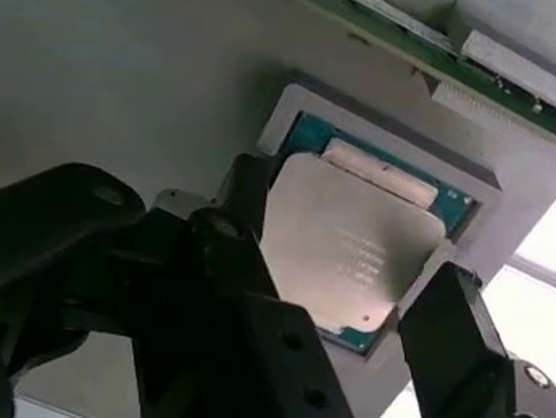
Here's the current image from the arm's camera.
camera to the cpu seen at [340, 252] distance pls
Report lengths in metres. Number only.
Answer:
0.152
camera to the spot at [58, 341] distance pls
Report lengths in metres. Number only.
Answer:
0.098
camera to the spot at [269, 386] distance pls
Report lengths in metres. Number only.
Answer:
0.077
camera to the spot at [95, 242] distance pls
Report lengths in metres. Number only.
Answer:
0.099
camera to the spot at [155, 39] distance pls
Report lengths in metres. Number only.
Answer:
0.153
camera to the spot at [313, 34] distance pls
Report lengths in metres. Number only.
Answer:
0.149
